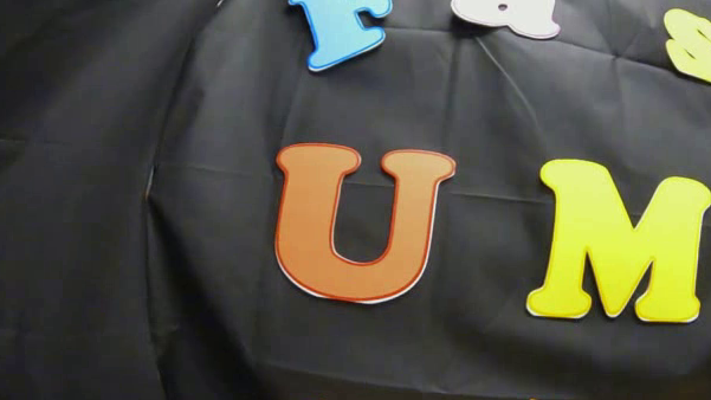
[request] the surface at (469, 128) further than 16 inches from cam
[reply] yep
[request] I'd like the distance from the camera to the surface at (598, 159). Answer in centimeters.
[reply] I'd estimate 55.6 centimeters.
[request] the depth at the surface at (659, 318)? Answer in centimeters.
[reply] Its depth is about 45.4 centimeters.
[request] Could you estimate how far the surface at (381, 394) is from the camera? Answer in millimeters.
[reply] I'd say 535 millimeters.
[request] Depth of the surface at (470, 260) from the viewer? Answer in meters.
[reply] It's roughly 0.559 meters from the lens.
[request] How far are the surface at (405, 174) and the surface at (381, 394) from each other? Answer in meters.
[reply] I'd say 0.414 meters.
